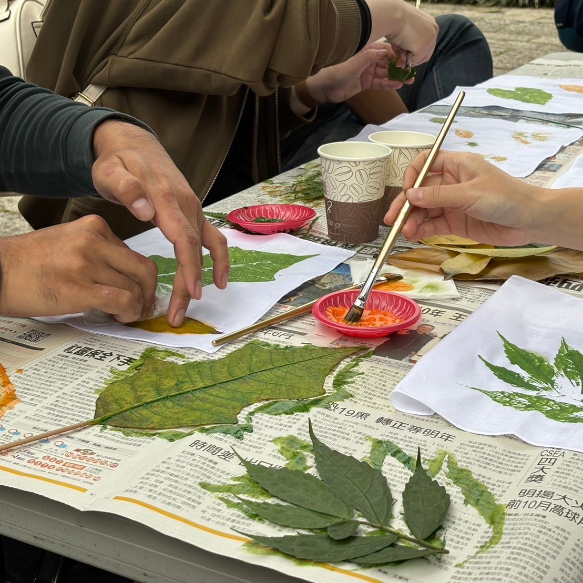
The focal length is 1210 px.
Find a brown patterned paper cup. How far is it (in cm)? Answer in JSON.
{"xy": [354, 189], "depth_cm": 109.6}
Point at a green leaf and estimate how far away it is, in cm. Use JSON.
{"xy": [214, 387], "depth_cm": 85.5}
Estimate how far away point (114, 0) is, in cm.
125.3
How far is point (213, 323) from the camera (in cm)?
95.0
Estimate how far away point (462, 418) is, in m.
0.818
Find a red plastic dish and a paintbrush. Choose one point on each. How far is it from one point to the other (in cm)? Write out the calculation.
Red plastic dish: pixel (372, 303), depth ≈ 97.0 cm
Paintbrush: pixel (399, 222), depth ≈ 98.2 cm
Offset across the image ≈ 7.0 cm
Depth offset = 98.2 − 97.0 = 1.2 cm
Straight-line distance = √(offset across the image² + depth offset²) = √(7.0² + 1.2²) = 7.1 cm
